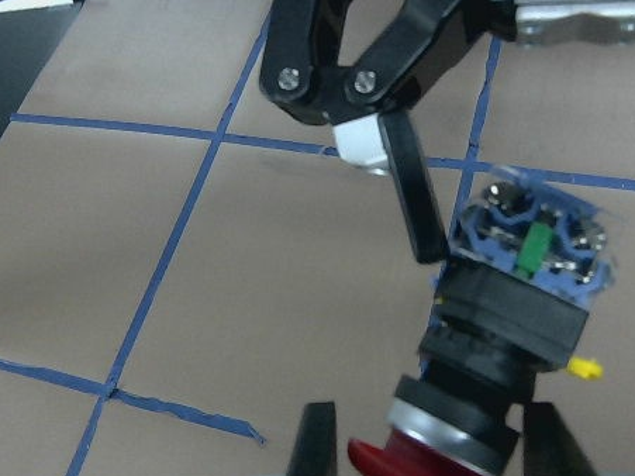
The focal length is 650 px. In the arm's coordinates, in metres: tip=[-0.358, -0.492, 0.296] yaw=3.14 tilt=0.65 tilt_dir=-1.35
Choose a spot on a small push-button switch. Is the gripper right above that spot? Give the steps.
Small push-button switch: at (506, 321)
Going straight down, the gripper lands at: (426, 438)
Error right in the picture: about 0.022 m
Error up in the picture: about 0.020 m
Picture right, in the arm's axes = (cos(yaw), sin(yaw)) = (cos(3.14), sin(3.14)) = (-1.000, 0.002)
Picture up, in the arm's axes = (-sin(yaw), cos(yaw)) = (-0.002, -1.000)
Move = error right * picture right + error up * picture up = 0.022 * (-1.000, 0.002) + 0.020 * (-0.002, -1.000) = (-0.022, -0.020) m
Target = tip + move = (-0.358, -0.492) + (-0.022, -0.020) = (-0.380, -0.512) m
Distance to move = sqrt((-0.022)^2 + (-0.020)^2) = 0.030 m
Lined up (within 0.02 m)? 0.030 >= 0.02, so no
